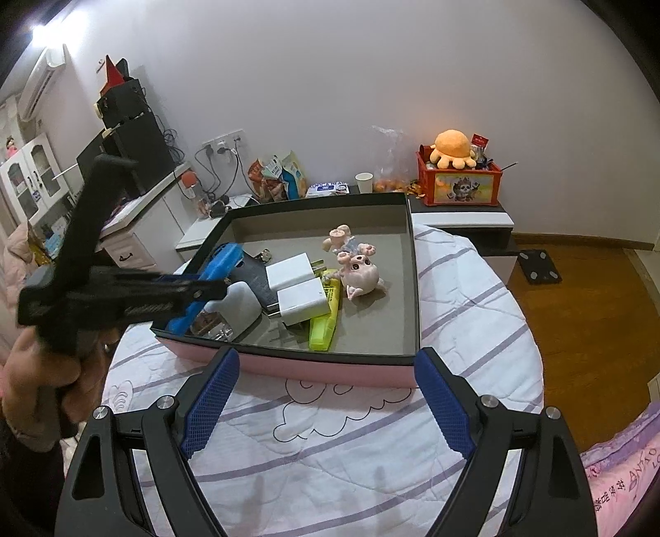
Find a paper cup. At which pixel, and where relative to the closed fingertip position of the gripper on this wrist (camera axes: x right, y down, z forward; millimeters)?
[363,181], offset (161, -465, 883)

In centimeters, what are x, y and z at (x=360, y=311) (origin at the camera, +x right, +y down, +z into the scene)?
(3.8, 3.0, 26.9)

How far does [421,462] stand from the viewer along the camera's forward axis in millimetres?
154

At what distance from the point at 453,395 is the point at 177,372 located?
30.1 cm

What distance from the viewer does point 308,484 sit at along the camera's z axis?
160 millimetres

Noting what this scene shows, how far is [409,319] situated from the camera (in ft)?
0.816

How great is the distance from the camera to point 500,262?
2.878 feet

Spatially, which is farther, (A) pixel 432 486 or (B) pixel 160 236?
(B) pixel 160 236

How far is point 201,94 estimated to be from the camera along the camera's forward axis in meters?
0.852

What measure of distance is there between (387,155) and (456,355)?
3.075 feet

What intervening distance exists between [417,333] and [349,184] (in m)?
1.095

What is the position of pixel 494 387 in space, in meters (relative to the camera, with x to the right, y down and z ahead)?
(0.151, 0.093, 0.178)

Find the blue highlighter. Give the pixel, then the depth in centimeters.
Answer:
(215, 269), 22.5 centimeters

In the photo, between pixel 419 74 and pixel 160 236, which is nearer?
pixel 419 74

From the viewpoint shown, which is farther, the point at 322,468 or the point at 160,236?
the point at 160,236

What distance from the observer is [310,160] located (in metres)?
1.087

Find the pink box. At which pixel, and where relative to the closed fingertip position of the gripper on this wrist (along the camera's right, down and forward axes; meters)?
(330, 369), offset (0.003, 0.033, 0.069)

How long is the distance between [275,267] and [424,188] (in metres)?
0.891

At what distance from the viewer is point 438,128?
2.842 ft

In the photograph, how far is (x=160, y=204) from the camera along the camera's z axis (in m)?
0.970

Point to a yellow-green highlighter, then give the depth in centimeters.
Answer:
(325,322), 24.8 centimeters

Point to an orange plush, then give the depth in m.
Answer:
[453,146], 0.766 m

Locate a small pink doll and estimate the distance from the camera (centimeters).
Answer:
(359,264), 26.3 centimeters
